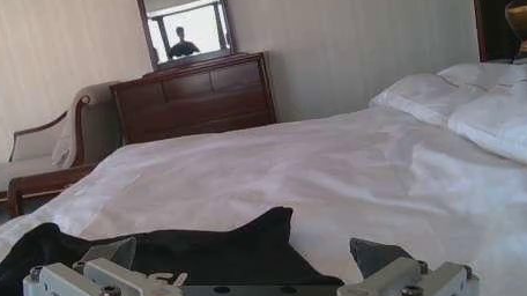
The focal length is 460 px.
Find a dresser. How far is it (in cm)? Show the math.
Position in the image: (221, 94)
Opposite edges: (119, 112), (270, 86)
Apparent size = √((270 - 119)² + (112 - 86)²) = 153 px
Real size ≈ 113.5 cm
Depth = focal length × real size / apparent size = 460 × 113.5 / 153 = 341.2 cm
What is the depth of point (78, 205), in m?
1.162
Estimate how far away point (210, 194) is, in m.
1.009
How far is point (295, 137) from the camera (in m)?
1.413
